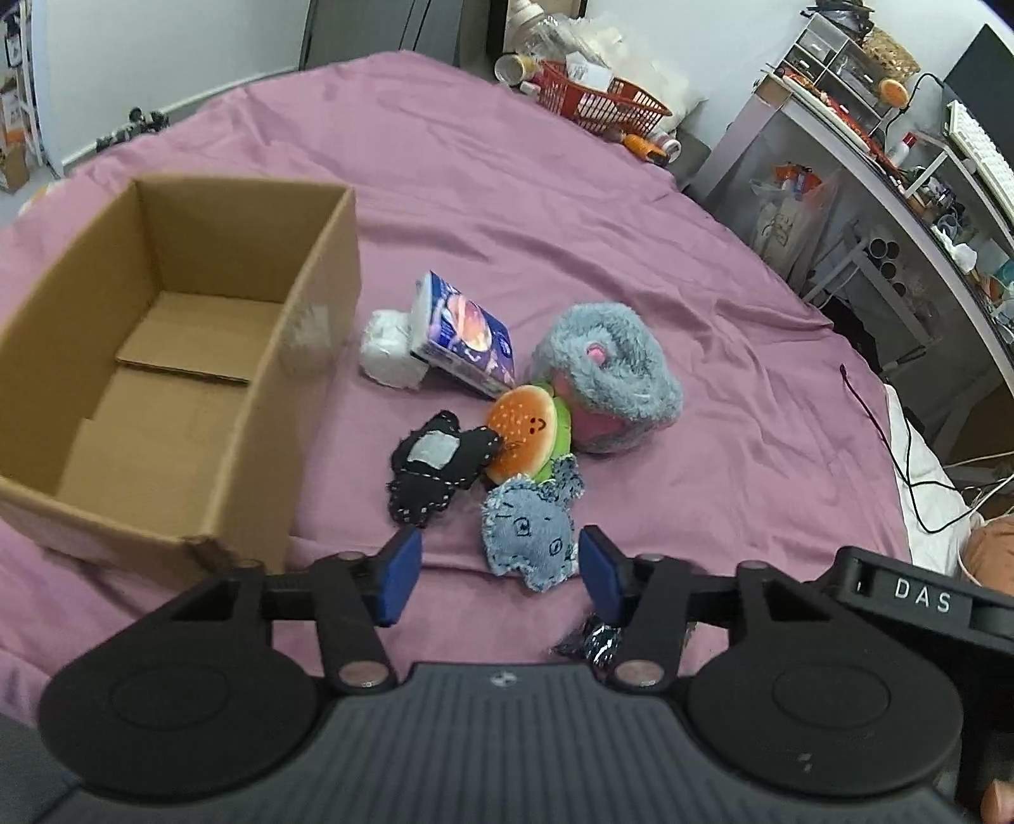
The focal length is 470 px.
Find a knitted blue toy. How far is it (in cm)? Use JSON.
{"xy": [600, 359], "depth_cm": 24.9}
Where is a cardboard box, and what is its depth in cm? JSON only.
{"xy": [166, 364], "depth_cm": 21.9}
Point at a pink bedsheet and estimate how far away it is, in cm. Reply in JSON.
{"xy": [473, 184], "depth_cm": 39.7}
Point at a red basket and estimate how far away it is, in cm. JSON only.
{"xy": [628, 107], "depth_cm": 56.7}
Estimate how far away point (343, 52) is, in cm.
109.0
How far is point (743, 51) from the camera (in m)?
0.64
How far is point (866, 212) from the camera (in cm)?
69.0
